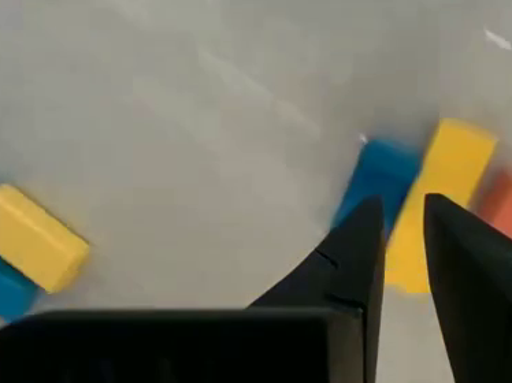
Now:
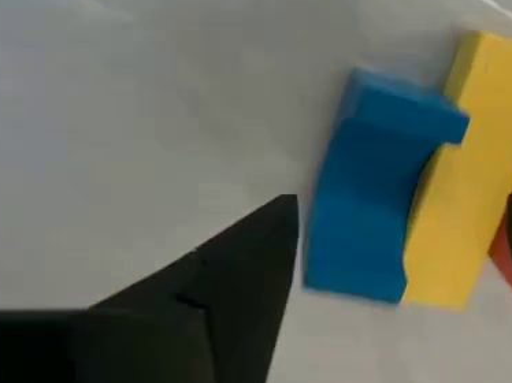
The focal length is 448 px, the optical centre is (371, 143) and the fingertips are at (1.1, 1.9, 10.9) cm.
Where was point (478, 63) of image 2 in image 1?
[437, 138]
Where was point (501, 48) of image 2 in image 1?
[455, 129]
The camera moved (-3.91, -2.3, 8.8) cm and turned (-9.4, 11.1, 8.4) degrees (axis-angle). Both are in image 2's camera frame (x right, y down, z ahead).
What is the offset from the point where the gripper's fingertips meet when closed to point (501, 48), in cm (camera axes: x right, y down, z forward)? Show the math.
Same point in image 1: (455, 129)
Lens distortion: small
Without the rotation = (455, 129) rotated by (9.4, -11.1, -8.4) degrees = (360, 49)
Parallax in x = 360 - 501 = -141 px
Pixels from centre = 360 - 371 = -11 px
Depth = (focal length × move right - pixels from centre × move ahead) / parallax = (448 × (-3.91) - (-11) × 8.8) / (-141) = (-1751.68 - (-96.8)) / (-141) = -1654.88 / (-141) = 11.7 cm
Right of the camera = (x - centre x) × depth / focal length = (501 - 371) × 11.7 / 448 = 3.4 cm
Down from the camera = (y - centre y) × depth / focal length = (48 - 143) × 11.7 / 448 = -2.5 cm
From the fingertips = (right, down, depth) - fingertips = (3.4, -2.5, 11.7) - (1.1, 1.9, 10.9) = (2.3, -4.4, 0.8) cm
If I closed now, would that point be between the fingertips? no
